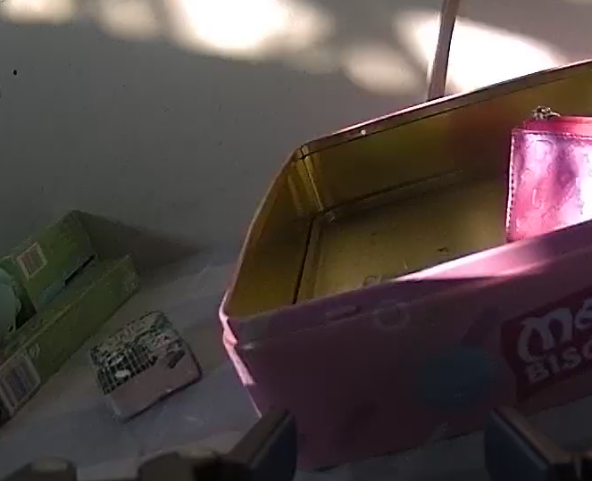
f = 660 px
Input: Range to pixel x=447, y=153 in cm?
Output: 51.4 cm
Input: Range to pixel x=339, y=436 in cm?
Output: 24.7 cm
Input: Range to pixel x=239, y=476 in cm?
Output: 10.4 cm
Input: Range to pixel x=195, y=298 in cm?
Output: 49.0 cm
